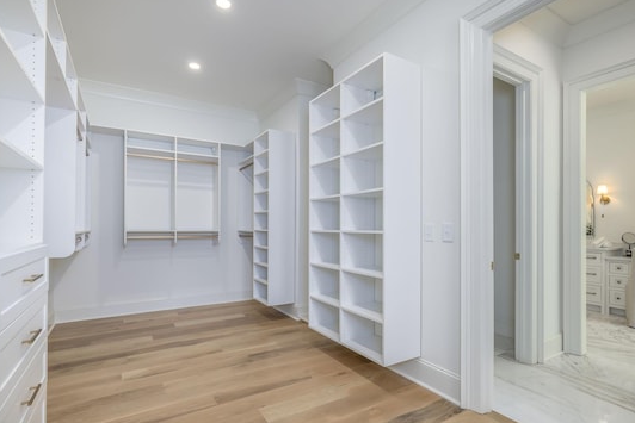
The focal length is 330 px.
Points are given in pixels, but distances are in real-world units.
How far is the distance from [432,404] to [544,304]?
4.70ft

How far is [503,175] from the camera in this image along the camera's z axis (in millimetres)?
3107

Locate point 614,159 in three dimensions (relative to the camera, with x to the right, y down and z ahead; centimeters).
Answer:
(417, -73, 448)

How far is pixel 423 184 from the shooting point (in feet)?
7.40

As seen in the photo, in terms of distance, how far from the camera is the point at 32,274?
1410mm

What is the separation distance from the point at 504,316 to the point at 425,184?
178cm

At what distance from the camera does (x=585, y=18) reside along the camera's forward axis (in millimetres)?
2718

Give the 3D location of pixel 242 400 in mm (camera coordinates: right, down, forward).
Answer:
(-467, 1201, 2066)

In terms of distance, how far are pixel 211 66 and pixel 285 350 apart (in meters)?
2.98

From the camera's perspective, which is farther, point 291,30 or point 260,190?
point 260,190

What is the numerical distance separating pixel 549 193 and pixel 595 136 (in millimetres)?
2988

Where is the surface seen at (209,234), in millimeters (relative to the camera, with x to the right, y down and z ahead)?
(-1467, 318, 4570)

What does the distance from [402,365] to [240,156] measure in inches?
146

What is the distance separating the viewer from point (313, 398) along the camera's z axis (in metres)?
2.07

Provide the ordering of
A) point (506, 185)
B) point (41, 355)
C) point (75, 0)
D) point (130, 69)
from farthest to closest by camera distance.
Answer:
point (130, 69) > point (506, 185) > point (75, 0) > point (41, 355)

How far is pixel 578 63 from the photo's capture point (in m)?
2.80

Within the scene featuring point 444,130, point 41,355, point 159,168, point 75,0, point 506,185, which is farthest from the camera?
point 159,168

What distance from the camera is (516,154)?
278 cm

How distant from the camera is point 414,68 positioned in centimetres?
226

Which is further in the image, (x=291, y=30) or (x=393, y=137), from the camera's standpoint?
(x=291, y=30)

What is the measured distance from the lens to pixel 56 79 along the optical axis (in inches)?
87.7

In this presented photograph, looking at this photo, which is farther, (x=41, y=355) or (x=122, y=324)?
(x=122, y=324)

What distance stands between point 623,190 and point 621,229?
54 cm
